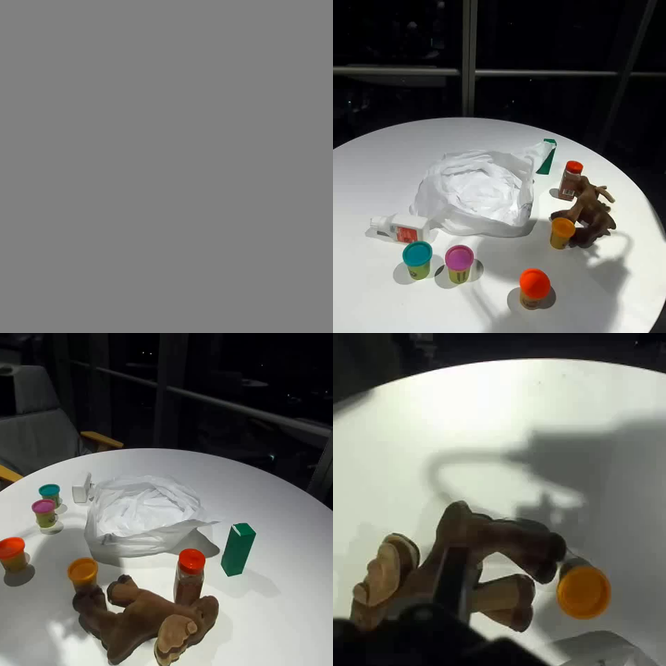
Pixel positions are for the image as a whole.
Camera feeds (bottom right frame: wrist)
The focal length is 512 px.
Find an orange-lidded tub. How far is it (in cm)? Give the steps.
Location: (584, 592)
Opposite edges: (559, 576), (606, 607)
Apparent size = sqrt((606 - 559)**2 + (607 - 576)**2) = 56 px
Real size ~ 5.3 cm
Distance from the camera = focal length * real size / apparent size = 512 * 5.3 / 56 = 48.5 cm
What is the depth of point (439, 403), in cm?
50.2
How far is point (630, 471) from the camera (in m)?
0.51
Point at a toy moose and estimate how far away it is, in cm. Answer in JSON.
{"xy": [475, 534], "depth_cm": 47.4}
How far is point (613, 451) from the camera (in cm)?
50.8
